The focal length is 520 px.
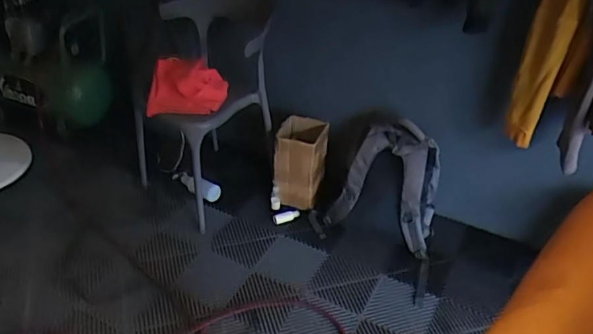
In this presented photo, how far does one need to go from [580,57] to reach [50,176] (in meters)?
1.811

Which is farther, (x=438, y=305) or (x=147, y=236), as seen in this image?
(x=147, y=236)

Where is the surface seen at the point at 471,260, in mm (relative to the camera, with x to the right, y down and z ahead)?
(592, 316, 1774)

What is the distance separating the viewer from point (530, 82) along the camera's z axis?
1.480 metres

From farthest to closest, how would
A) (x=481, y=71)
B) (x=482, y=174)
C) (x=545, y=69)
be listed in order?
(x=482, y=174)
(x=481, y=71)
(x=545, y=69)

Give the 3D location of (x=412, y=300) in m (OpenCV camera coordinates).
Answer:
(0.364, 0.420, 1.643)

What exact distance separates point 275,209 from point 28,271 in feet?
2.782

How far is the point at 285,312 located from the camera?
1.586m

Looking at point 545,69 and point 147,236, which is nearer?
point 545,69

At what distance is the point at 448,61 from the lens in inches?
60.60

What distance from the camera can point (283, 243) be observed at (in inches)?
72.27

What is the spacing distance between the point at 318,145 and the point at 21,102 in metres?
1.284

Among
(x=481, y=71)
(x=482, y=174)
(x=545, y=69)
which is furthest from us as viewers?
(x=482, y=174)

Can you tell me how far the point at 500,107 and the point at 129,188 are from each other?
51.79 inches

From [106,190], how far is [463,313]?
1.297 m

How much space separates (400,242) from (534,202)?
0.452 meters

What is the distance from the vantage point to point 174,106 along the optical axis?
1631 mm

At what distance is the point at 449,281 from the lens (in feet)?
5.604

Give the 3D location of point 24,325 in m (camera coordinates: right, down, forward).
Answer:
(-0.782, 0.457, 1.502)

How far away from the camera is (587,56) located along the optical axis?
1.387 m

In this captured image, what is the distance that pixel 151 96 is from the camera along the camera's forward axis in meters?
1.726

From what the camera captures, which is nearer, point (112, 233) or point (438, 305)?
point (438, 305)

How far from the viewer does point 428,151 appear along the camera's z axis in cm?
175.2
